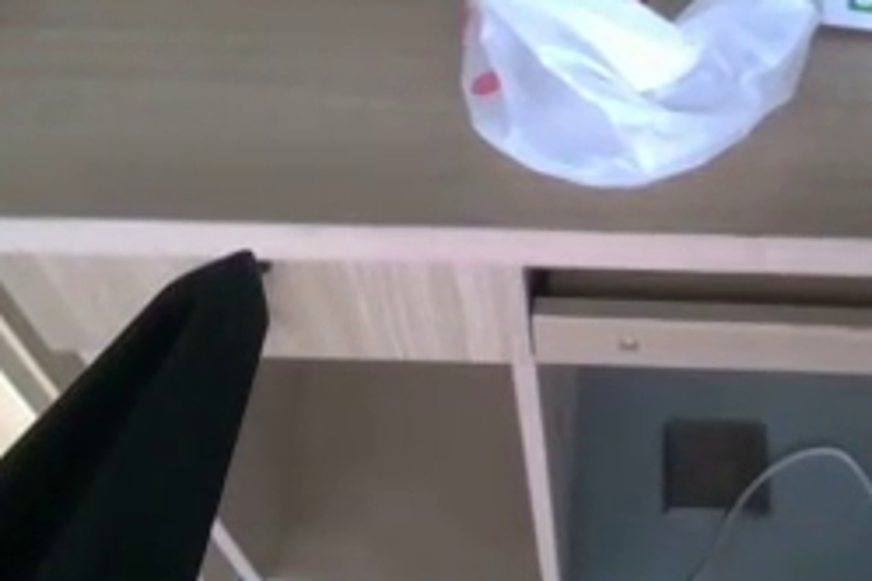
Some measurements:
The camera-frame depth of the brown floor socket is 127.7 cm.
